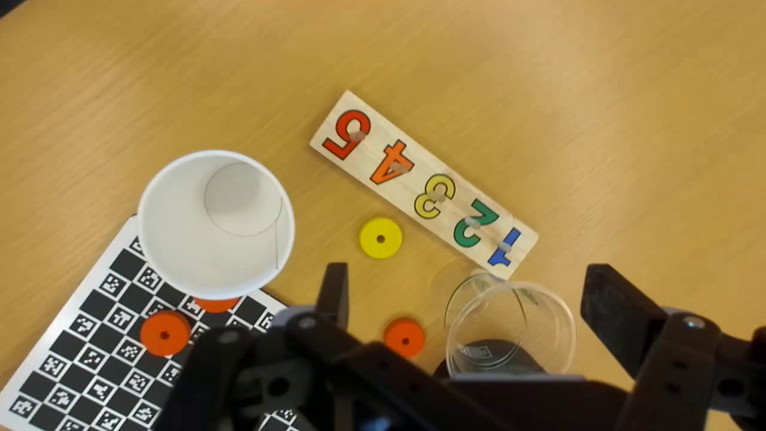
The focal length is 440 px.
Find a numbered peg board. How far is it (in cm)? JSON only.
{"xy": [424, 182], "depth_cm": 37.1}
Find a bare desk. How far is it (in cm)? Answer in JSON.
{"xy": [628, 149], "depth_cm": 40.8}
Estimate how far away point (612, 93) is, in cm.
39.5
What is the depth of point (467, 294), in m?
0.411
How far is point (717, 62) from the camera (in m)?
0.404
